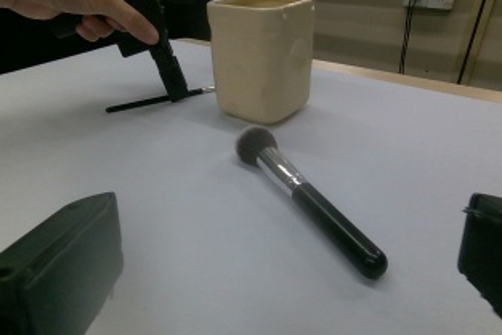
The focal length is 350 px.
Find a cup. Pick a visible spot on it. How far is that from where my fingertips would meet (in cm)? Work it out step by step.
Where the fingertips would meet: pixel (285, 200), depth ≈ 11.2 cm
Cup: pixel (259, 21), depth ≈ 29.0 cm
Forward = object depth - fingertip depth = 29.0 - 11.2 = 17.8 cm
Right of the fingertips ≈ -0.8 cm
Down from the fingertips ≈ -13.9 cm
Straight-line distance = sqrt(forward^2 + right^2 + down^2) = sqrt(17.8^2 + (-0.8)^2 + (-13.9)^2) = 22.6 cm
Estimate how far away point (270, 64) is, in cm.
31.1
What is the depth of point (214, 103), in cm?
40.3
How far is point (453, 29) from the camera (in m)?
1.29
